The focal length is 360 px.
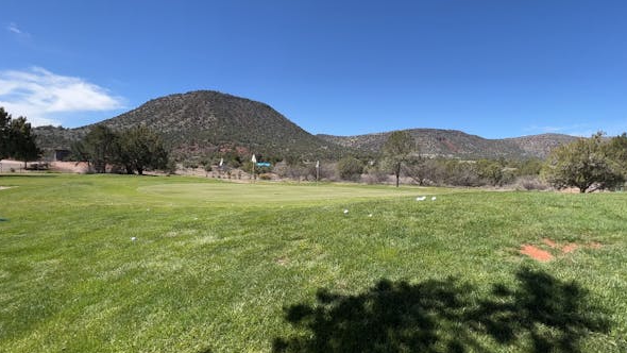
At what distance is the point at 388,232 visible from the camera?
7000 mm

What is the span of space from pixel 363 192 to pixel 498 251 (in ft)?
56.0

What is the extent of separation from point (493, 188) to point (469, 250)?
4358 cm

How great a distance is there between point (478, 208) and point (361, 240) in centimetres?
340

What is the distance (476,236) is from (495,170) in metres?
50.3

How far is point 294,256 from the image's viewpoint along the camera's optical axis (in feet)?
20.4

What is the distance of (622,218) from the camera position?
23.3ft

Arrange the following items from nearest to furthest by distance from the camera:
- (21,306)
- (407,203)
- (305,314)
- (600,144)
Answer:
(305,314) < (21,306) < (407,203) < (600,144)

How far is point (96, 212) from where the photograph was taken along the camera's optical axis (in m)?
13.9

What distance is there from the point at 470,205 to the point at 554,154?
30.4 metres

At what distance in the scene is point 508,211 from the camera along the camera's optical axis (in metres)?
7.94

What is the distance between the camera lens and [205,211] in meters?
12.8

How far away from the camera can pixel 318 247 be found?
653 centimetres

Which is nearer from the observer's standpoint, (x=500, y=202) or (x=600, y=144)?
(x=500, y=202)

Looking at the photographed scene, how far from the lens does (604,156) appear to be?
30.2 m

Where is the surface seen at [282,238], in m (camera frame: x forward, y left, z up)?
(7.30, 0.63, -1.25)

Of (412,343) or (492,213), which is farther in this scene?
(492,213)

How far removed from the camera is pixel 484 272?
16.1ft

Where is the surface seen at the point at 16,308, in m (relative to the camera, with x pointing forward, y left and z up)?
(5.36, 4.34, -1.94)

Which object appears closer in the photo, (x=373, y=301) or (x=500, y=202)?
(x=373, y=301)

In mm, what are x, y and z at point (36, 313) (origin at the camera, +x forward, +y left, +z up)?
(5166, 3906, -1929)

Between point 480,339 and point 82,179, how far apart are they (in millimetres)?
47500

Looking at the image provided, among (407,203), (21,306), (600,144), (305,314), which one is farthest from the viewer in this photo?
(600,144)
